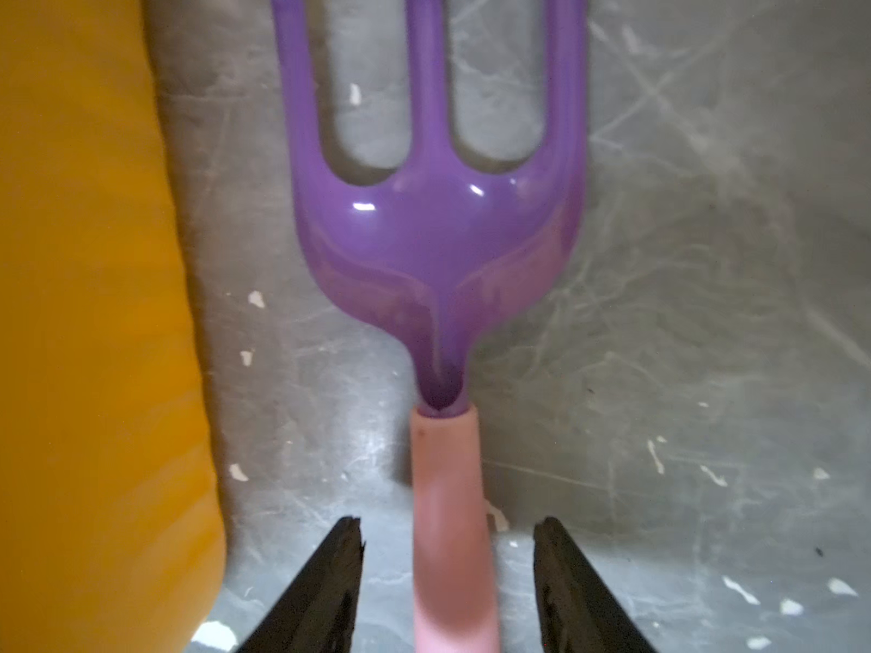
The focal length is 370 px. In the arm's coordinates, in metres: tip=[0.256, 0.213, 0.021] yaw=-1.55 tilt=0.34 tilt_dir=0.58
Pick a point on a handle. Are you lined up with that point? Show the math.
Handle: at (453, 570)
Where the gripper would land: (442, 537)
Offset right in the picture: about 0.004 m
Offset up in the picture: about -0.005 m
Picture right, in the arm's axes = (cos(yaw), sin(yaw)) = (cos(-1.55), sin(-1.55)) = (0.021, -1.000)
Picture up, in the arm's axes = (-sin(yaw), cos(yaw)) = (1.000, 0.021)
Move = offset right * picture right + offset up * picture up = 0.004 * (0.021, -1.000) + (-0.005) * (1.000, 0.021) = (-0.005, -0.004) m
Target = tip + move = (0.256, 0.213) + (-0.005, -0.004) = (0.251, 0.209) m
Length of the move = sqrt((-0.005)^2 + (-0.004)^2) = 0.006 m
Lined up (within 0.02 m)? 0.006 < 0.02, so yes
